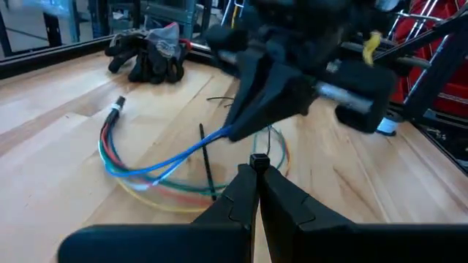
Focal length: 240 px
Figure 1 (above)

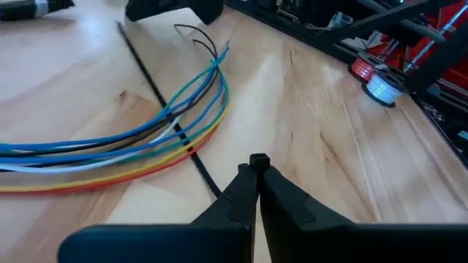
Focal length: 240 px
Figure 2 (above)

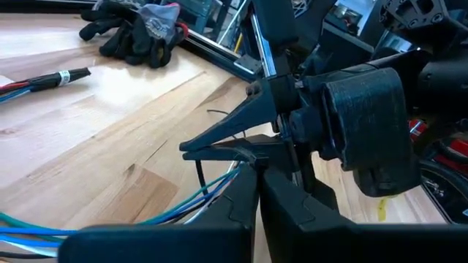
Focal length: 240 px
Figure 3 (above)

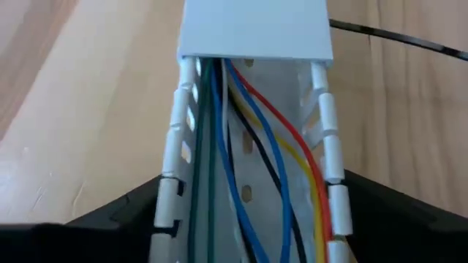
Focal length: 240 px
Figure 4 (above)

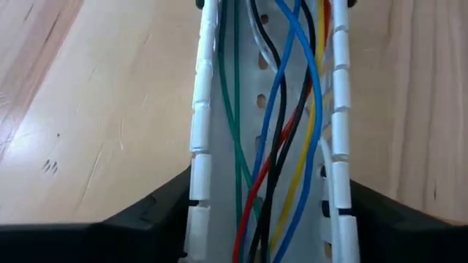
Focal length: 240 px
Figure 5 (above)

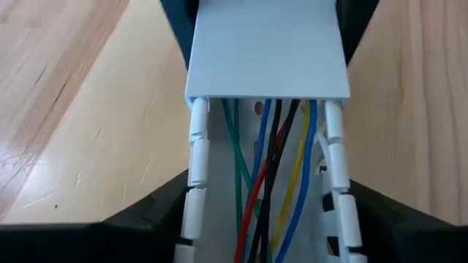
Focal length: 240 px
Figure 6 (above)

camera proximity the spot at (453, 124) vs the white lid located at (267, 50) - the white lid located at (267, 50)
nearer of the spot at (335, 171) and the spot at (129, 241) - the spot at (129, 241)
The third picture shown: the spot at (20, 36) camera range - 0.304 m
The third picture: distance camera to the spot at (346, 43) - 0.806 m
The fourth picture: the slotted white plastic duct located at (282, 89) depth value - 0.131 m
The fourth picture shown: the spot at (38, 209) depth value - 0.115 m
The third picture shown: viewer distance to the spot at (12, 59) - 0.261 m
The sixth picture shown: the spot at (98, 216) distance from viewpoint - 0.138 m
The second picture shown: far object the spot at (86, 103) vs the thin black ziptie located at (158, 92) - the thin black ziptie located at (158, 92)
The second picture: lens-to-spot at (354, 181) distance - 0.231 m
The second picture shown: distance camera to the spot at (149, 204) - 0.140 m
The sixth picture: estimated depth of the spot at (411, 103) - 0.156 m
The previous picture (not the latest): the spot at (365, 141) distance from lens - 0.132 m
